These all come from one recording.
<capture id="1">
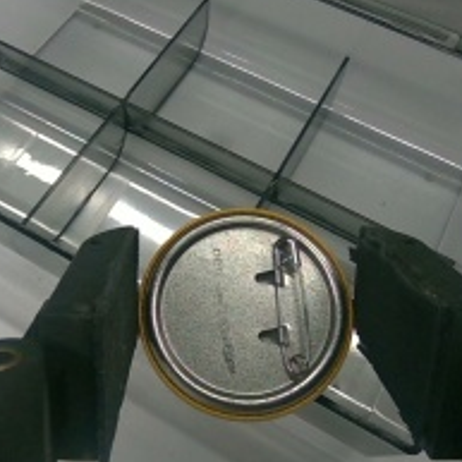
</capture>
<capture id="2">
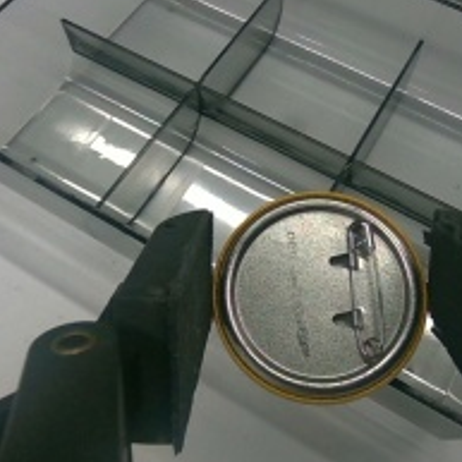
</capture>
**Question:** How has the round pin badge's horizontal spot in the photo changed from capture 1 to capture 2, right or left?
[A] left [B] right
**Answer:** [B] right

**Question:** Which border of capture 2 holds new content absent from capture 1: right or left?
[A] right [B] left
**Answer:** [B] left

